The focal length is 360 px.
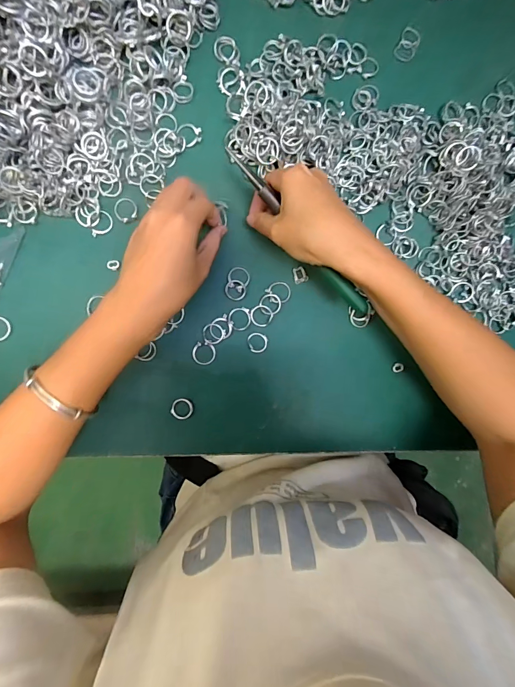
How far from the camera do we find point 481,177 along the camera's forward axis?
1.156 feet

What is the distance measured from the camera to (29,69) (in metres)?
0.298

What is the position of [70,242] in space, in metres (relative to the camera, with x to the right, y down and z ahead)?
(-0.176, -0.095, 0.338)

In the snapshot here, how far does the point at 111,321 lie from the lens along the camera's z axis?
0.275 metres

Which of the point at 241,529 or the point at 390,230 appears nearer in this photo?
the point at 241,529

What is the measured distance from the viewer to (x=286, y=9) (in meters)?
0.355

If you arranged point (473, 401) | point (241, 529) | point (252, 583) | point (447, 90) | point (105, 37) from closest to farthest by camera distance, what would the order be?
point (252, 583), point (241, 529), point (473, 401), point (105, 37), point (447, 90)

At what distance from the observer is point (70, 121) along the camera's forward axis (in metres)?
0.318

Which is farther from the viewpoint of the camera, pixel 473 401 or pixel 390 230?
pixel 390 230

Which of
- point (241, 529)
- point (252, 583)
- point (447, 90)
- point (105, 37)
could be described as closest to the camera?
point (252, 583)

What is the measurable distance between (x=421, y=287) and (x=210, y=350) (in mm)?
194

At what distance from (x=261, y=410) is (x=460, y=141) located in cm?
32.2

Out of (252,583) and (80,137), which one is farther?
(80,137)

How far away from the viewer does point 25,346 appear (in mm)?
340

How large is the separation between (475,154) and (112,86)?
0.347 m

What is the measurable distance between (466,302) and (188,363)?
294 mm

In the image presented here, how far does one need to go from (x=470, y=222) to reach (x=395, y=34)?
207 mm

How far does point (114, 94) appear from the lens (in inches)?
13.34

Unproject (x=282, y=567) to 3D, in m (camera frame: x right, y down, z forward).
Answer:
(0.015, 0.136, 0.219)

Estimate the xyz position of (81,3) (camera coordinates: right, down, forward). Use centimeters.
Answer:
(-14.4, -27.9, 29.6)

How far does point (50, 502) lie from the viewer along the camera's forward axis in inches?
40.86

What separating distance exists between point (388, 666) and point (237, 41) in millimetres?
492

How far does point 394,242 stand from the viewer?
1.211 ft
